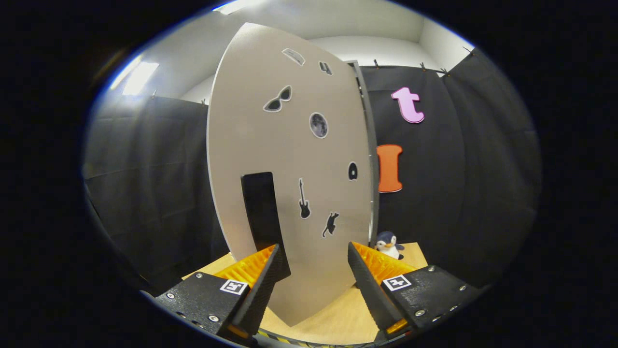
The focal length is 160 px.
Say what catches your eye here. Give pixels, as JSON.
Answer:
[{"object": "black cat", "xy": [330, 224]}, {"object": "moon disc", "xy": [318, 125]}, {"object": "guitar", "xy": [302, 202]}, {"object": "light wooden floor", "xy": [338, 319]}]

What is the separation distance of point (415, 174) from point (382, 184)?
0.260 meters

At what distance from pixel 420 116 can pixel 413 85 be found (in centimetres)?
32.4

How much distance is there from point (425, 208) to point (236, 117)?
1230 millimetres

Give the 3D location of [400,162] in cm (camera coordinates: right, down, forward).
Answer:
(60.5, -14.6, 98.5)

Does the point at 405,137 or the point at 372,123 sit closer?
the point at 372,123

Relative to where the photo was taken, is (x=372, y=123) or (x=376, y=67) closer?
(x=372, y=123)

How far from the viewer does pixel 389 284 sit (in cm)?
6.6

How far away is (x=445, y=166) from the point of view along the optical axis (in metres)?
0.839

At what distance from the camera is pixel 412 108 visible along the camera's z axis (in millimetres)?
879

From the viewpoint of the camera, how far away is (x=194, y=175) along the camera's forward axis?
2.875ft

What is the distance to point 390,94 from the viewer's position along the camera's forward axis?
3.041ft

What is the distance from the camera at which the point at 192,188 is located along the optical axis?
85.6 centimetres

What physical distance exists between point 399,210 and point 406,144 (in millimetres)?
546

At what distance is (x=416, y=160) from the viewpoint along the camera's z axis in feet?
3.052

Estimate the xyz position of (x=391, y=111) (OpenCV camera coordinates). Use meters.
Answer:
(0.570, -0.572, 0.951)

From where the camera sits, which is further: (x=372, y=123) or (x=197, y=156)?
(x=197, y=156)

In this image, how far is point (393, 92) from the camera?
91.1 cm
